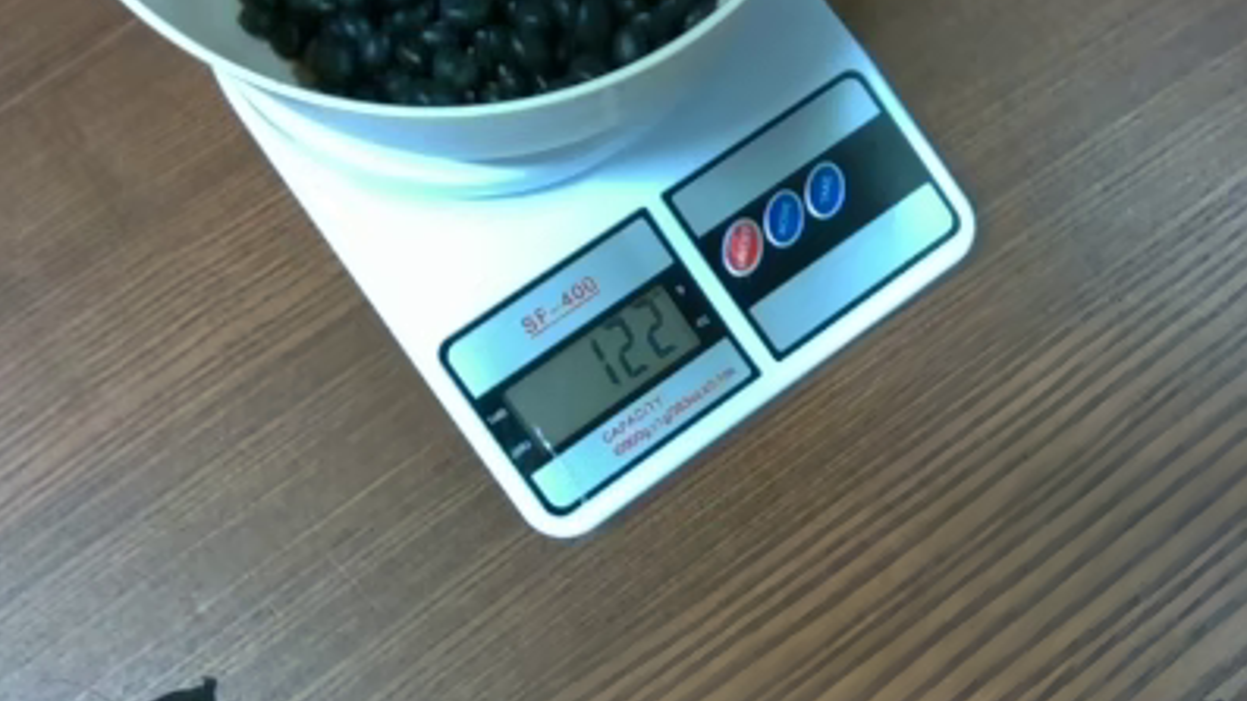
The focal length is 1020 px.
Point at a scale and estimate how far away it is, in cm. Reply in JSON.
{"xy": [617, 306], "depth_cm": 27.2}
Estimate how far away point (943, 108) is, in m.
0.312
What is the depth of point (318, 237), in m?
0.289
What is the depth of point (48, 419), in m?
0.275
